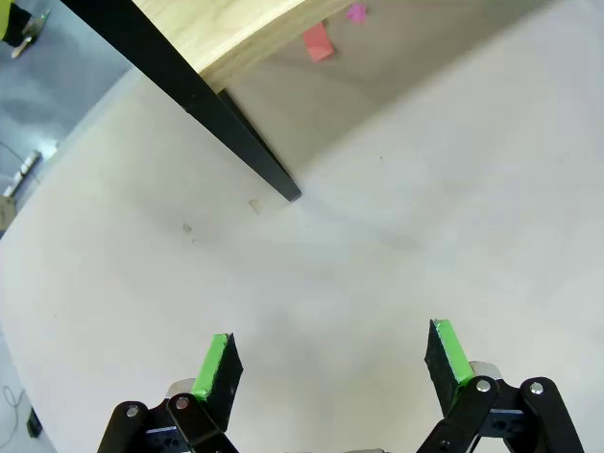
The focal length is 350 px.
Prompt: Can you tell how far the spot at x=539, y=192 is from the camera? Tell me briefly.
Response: The spot at x=539, y=192 lies at roughly 8.5 inches from the camera.

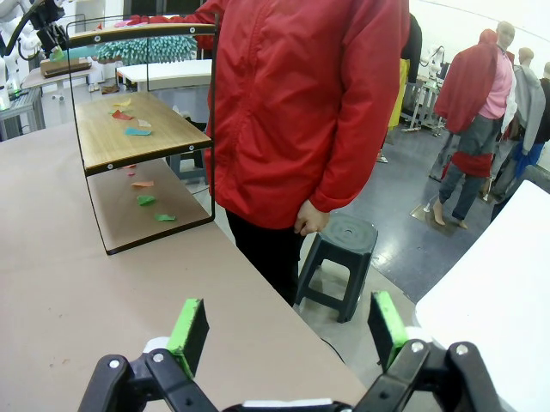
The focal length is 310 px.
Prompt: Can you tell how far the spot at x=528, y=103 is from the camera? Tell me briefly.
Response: The spot at x=528, y=103 lies at roughly 77.4 inches from the camera.

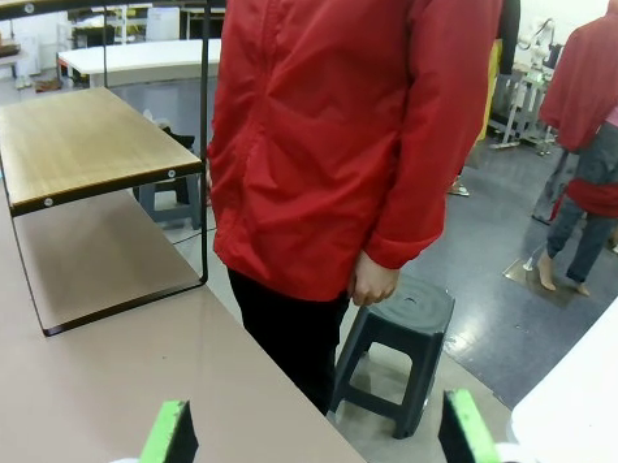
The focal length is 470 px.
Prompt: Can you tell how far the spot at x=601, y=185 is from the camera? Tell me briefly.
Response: The spot at x=601, y=185 lies at roughly 76.0 inches from the camera.

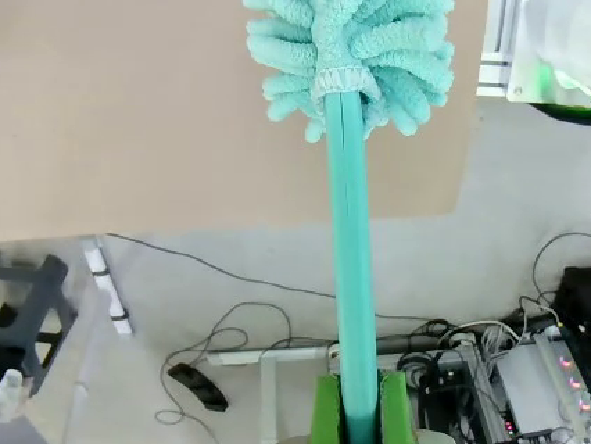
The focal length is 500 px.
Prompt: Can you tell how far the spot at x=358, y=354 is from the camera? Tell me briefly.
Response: The spot at x=358, y=354 lies at roughly 4.8 inches from the camera.

